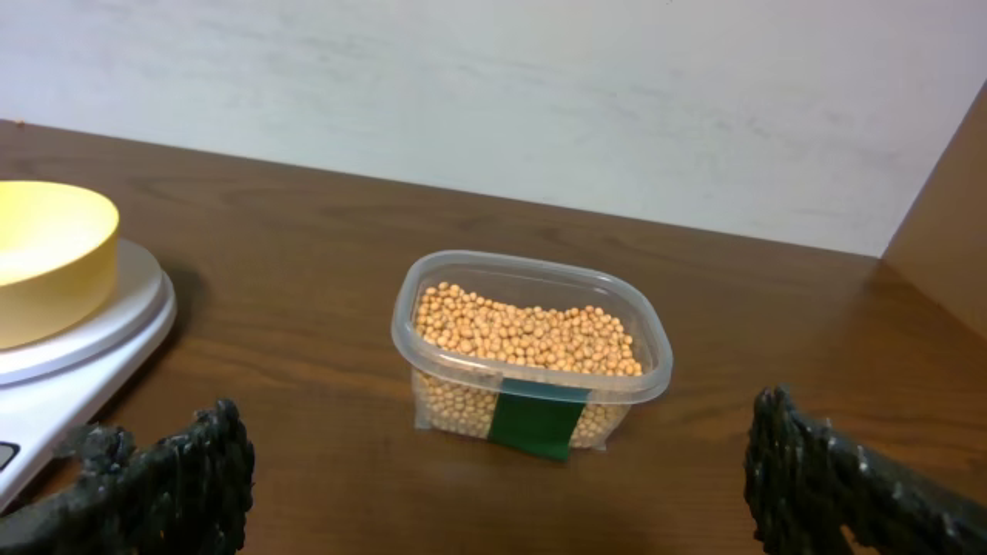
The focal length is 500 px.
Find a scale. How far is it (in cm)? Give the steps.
Location: (64, 372)
Endpoints: (34, 342), (100, 406)
Apparent span = √((100 - 34)² + (406 - 342)²) = 92 px
Actual span ≈ 4.6 cm
Depth = focal length × actual span / apparent span = 500 × 4.6 / 92 = 25.0 cm
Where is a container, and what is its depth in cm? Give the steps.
Location: (460, 383)
Endpoints: (391, 324), (669, 383)
Apparent span = √((669 - 391)² + (383 - 324)²) = 284 px
Actual span ≈ 15.2 cm
Depth = focal length × actual span / apparent span = 500 × 15.2 / 284 = 26.8 cm
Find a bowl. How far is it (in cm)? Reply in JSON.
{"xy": [59, 218], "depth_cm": 30.6}
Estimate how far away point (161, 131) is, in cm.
57.8
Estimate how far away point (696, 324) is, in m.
0.448
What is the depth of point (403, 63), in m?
0.544
